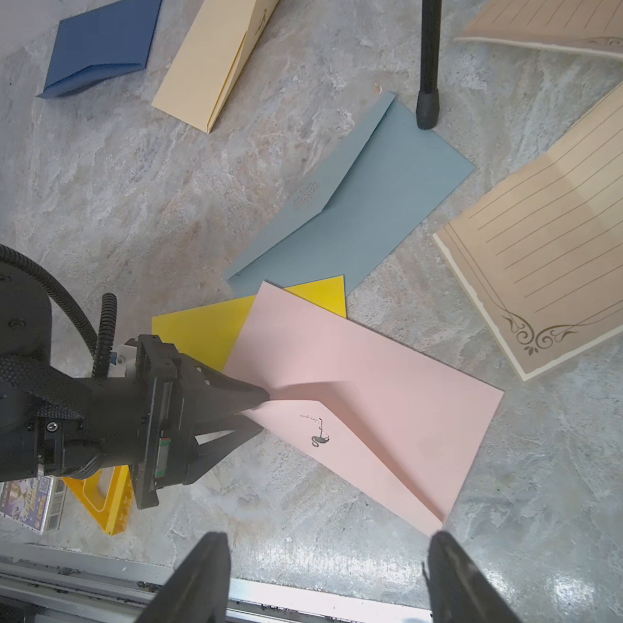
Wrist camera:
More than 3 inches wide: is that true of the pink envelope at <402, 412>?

yes

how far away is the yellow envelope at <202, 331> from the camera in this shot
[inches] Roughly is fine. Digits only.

14

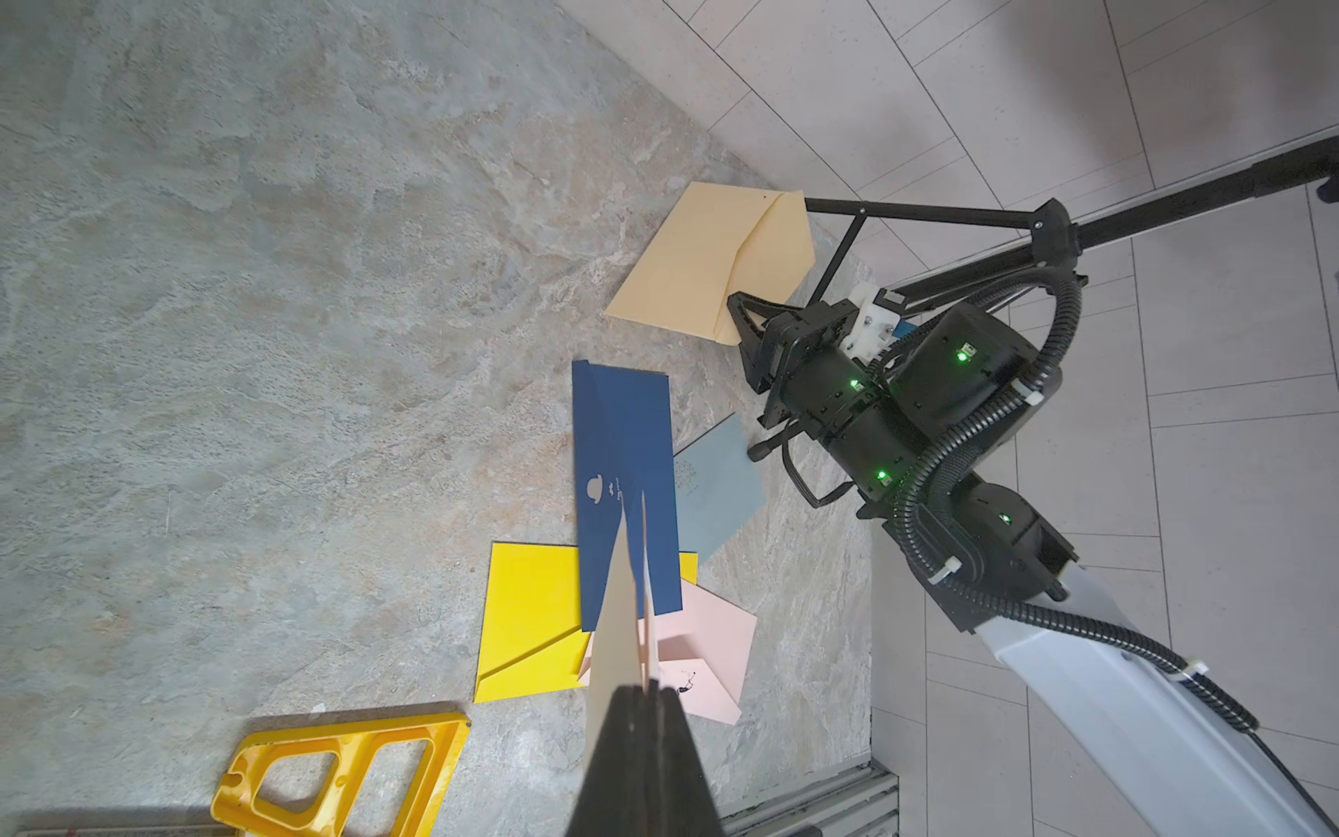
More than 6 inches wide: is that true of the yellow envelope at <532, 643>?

no

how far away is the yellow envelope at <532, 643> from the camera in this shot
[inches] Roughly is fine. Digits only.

15

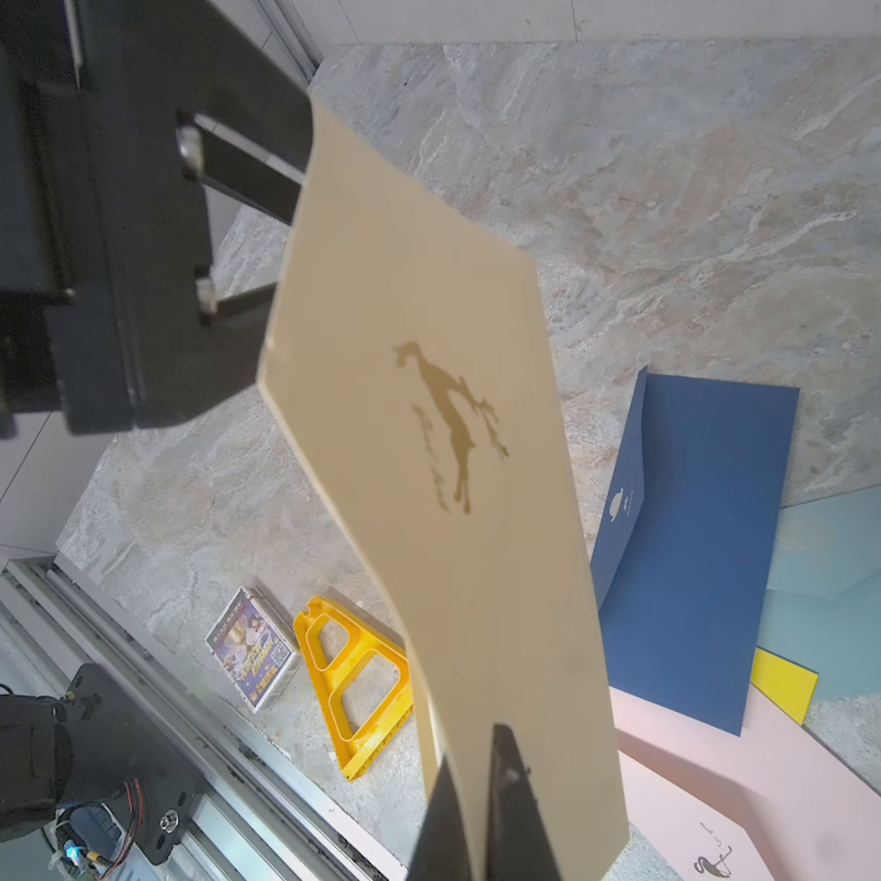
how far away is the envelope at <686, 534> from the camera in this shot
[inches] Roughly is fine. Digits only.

14

